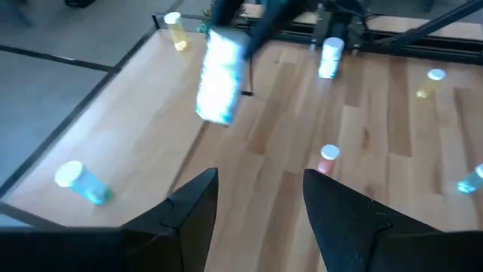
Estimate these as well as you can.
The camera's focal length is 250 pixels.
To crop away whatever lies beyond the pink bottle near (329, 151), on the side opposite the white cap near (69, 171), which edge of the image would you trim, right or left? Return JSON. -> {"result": "right"}
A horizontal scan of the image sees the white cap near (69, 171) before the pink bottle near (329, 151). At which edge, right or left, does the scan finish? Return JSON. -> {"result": "right"}
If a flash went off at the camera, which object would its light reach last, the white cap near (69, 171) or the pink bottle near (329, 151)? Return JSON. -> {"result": "the pink bottle"}
